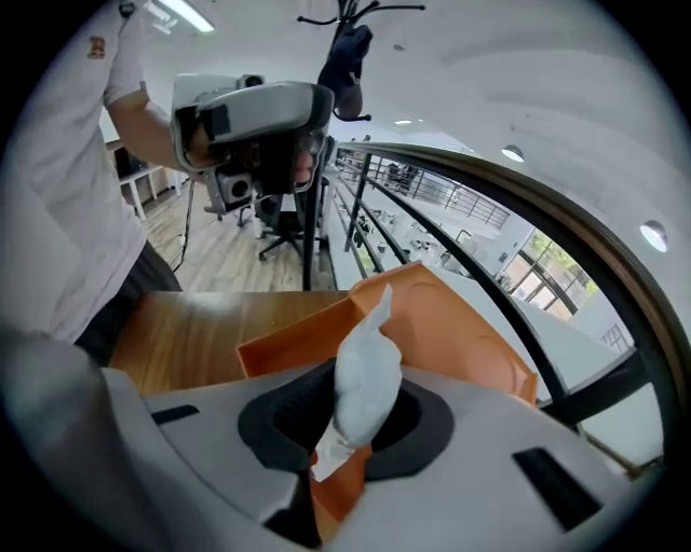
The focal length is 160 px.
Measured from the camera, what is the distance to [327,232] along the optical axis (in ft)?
5.512

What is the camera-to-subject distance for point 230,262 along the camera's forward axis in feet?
4.098

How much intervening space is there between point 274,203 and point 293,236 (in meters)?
0.389

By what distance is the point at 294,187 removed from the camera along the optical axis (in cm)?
13.8

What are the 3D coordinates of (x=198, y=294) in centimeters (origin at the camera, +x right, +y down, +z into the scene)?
(-23.7, 2.5, 20.7)

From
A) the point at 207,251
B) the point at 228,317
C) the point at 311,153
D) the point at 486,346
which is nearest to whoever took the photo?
the point at 311,153

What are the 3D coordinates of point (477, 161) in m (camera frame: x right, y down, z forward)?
(0.315, -0.286, 0.279)

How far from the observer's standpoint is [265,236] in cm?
157.5

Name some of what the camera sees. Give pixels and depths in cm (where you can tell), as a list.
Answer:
- open orange box (475, 325): 17.4 cm
- brown wooden bench (195, 325)

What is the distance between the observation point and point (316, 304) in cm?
25.3

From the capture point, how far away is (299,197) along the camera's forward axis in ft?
3.281

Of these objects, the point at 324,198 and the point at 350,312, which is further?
the point at 324,198

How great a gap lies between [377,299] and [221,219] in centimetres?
231.9

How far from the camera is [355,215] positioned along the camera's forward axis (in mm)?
1238

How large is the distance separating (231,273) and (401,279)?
1.402 meters

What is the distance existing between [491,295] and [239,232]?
80.16 inches

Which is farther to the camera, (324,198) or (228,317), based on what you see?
(324,198)

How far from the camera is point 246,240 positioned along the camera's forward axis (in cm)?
148.2
